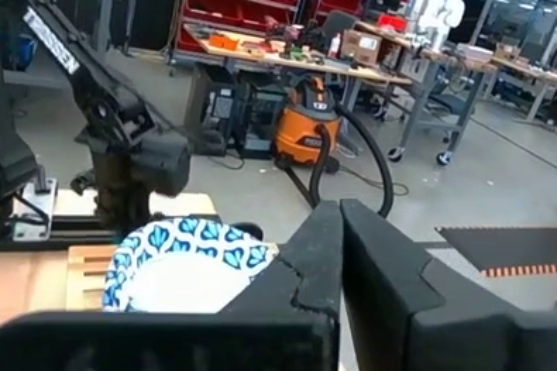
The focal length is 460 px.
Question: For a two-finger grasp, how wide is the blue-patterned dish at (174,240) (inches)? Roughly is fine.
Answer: ~3 in

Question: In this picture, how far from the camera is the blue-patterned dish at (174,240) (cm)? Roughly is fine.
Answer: ~49 cm

